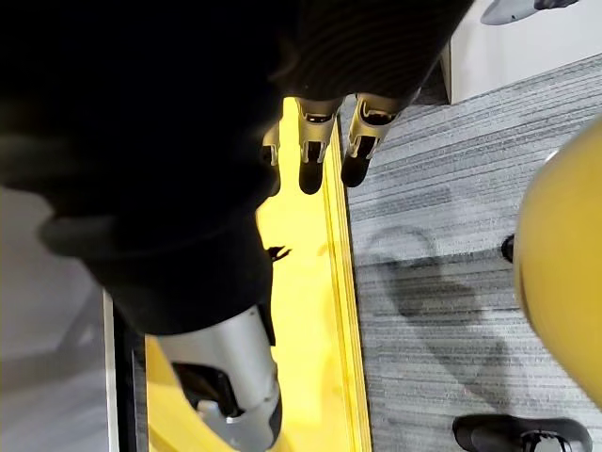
Tell me whether the point at (547, 326) is closer to the camera than the point at (363, 212).
(A) No (B) Yes
(B) Yes
Tell me whether the point at (485, 372) is closer to the camera than the point at (83, 258).
(A) Yes (B) No
(B) No
Tell me whether the point at (401, 175) is closer to the camera than the point at (252, 432).
(A) No (B) Yes
(A) No
Depth estimate for the point at (216, 352), please.
(A) 34mm (B) 131mm (C) 67mm
(C) 67mm
Estimate how far the point at (216, 352) lies from the point at (485, 372) in the physical scene.
(A) 606mm (B) 385mm (C) 156mm (D) 245mm
(A) 606mm
